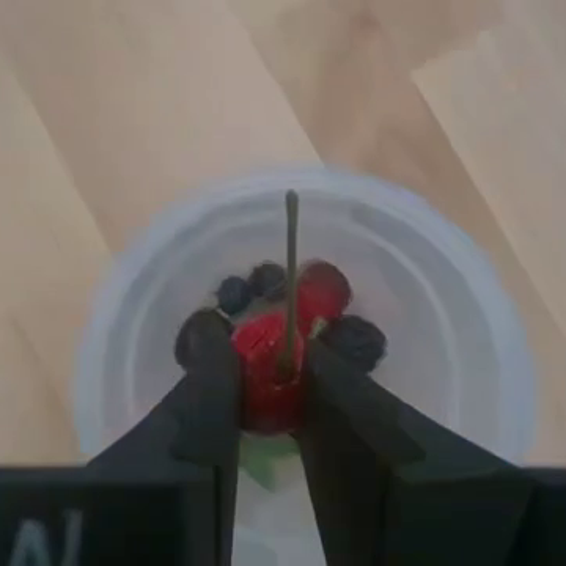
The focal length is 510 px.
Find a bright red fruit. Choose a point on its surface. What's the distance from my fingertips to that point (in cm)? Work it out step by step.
Where the fingertips would meet: at (272, 369), depth ≈ 10.9 cm
Bright red fruit: at (272, 390), depth ≈ 9.0 cm
Forward = object depth − fingertip depth = 9.0 − 10.9 = -1.9 cm
Right of the fingertips ≈ -0.2 cm
Down from the fingertips ≈ 0.1 cm
Distance = √(forward² + right² + down²) = √((-1.9)² + (-0.2)² + 0.1²) = 1.9 cm
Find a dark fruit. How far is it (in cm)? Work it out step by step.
Location: (352, 337)
Opposite edges: (333, 322), (379, 357)
Apparent size = √((379 − 333)² + (357 − 322)²) = 58 px
True size ≈ 2.1 cm
Distance = focal length × true size / apparent size = 510 × 2.1 / 58 = 18.5 cm
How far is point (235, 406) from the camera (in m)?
0.076
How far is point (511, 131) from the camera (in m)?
0.199
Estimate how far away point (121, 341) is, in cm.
20.4
